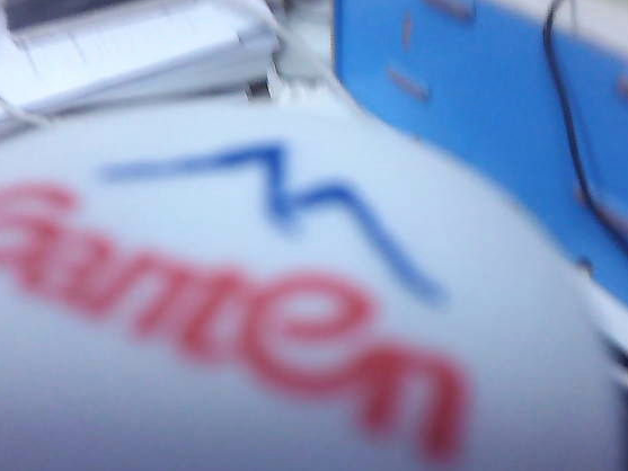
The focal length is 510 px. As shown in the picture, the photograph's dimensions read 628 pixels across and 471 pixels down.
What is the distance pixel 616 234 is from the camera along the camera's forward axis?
0.796 feet

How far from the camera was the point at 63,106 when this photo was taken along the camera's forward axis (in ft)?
1.349

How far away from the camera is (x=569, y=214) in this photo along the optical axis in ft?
0.859

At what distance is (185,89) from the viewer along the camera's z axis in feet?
1.461

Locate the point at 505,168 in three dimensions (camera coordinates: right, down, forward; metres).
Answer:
(0.106, -0.037, 0.287)

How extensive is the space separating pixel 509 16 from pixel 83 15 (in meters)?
0.406

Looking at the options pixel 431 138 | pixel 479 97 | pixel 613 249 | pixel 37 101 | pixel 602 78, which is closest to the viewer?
pixel 602 78

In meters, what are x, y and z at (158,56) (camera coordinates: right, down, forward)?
(-0.131, -0.151, 0.435)

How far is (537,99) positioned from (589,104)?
1.06 inches

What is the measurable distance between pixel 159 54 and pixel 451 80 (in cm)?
26.1

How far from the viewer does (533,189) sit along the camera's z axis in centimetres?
27.6

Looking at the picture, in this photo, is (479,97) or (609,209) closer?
(609,209)

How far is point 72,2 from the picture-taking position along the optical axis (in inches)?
19.79

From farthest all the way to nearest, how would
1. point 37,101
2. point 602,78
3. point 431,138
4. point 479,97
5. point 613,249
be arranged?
point 37,101
point 431,138
point 479,97
point 613,249
point 602,78

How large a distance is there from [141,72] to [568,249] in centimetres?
34.7

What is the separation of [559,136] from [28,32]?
18.27 inches

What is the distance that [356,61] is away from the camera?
37.4 centimetres

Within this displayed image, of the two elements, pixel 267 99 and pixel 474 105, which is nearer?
pixel 474 105

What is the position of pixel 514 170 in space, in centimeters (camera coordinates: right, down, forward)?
(10.9, -3.5, 28.1)

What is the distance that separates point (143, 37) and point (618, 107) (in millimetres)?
388

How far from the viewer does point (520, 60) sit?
24.9 cm

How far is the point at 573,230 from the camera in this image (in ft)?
0.867

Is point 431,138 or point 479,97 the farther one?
point 431,138
